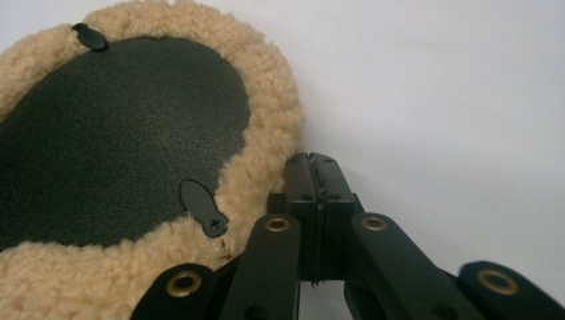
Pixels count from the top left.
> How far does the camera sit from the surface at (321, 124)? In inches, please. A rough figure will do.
5 in
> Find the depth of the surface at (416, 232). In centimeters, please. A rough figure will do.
11 cm
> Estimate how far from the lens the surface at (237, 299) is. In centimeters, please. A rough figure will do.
5 cm
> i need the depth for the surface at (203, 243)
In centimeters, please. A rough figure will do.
9 cm
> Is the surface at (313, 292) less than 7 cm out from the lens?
no
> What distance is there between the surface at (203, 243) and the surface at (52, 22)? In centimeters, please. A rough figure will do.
18 cm
